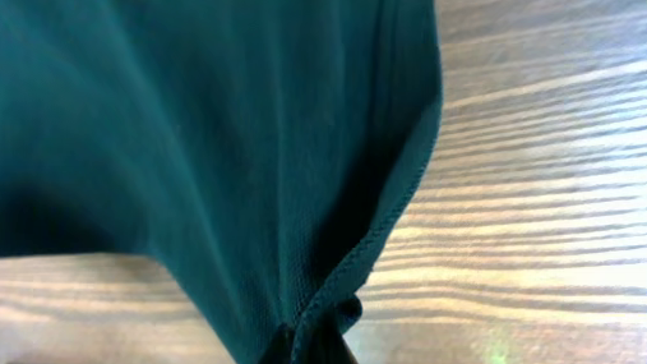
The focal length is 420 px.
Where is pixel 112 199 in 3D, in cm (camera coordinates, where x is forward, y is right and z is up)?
(31.5, -16.3, -1.4)

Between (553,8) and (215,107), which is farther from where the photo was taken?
(215,107)

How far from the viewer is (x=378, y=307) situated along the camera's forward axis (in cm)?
28.5

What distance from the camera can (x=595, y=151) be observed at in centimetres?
19.5

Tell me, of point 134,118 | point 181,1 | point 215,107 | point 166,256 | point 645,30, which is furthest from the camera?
point 166,256

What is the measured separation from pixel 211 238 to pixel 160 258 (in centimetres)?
7.6

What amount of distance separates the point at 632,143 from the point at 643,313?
102mm

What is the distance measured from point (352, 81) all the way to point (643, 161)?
13.9cm

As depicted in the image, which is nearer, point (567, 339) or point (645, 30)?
point (645, 30)

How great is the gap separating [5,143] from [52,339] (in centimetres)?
28.1

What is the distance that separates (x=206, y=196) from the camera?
26.3cm

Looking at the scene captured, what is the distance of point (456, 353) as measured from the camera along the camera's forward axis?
0.282 m

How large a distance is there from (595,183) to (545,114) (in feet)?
0.142

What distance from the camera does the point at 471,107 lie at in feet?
0.668

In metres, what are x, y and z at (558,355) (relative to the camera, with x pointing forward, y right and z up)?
(0.256, 0.146, -0.108)

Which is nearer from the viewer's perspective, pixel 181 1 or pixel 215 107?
pixel 181 1

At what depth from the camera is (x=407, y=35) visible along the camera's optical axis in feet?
0.642

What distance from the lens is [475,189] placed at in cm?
22.2

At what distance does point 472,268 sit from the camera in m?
0.246

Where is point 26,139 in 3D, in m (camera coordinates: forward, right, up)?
(0.310, -0.228, 0.032)

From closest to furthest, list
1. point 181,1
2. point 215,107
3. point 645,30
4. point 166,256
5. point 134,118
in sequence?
point 645,30, point 181,1, point 215,107, point 134,118, point 166,256

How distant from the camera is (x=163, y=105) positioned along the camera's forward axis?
0.812ft
